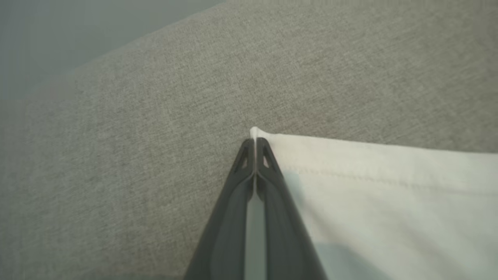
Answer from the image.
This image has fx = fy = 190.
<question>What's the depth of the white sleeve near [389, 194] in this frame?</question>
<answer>It's about 8.6 centimeters away.</answer>
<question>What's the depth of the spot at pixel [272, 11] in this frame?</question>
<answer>It's about 13.5 centimeters away.</answer>
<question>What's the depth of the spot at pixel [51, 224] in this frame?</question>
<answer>It's about 9.9 centimeters away.</answer>
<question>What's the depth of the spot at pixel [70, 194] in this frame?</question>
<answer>It's about 10.3 centimeters away.</answer>
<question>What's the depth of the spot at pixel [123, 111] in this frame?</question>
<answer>It's about 11.8 centimeters away.</answer>
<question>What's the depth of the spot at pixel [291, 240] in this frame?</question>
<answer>It's about 5.7 centimeters away.</answer>
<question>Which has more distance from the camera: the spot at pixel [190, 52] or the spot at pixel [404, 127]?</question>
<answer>The spot at pixel [190, 52] lies farther out.</answer>
